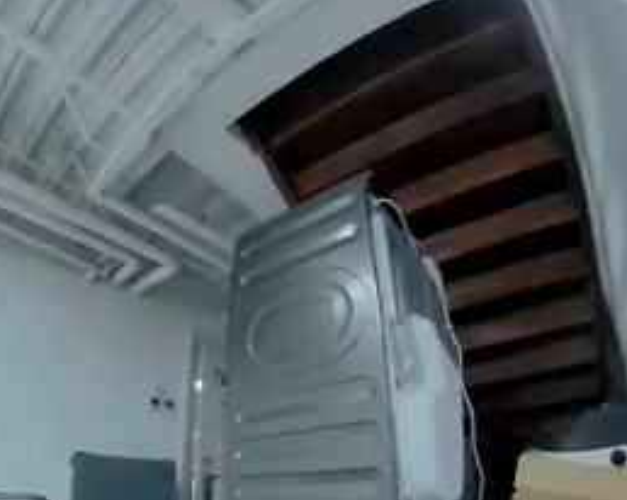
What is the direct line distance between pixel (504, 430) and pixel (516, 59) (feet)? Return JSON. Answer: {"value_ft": 6.5}
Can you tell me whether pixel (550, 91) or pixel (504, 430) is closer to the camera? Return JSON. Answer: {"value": "pixel (550, 91)"}
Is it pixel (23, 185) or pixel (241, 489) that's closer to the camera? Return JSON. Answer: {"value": "pixel (241, 489)"}
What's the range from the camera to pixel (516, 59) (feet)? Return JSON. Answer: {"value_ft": 4.4}
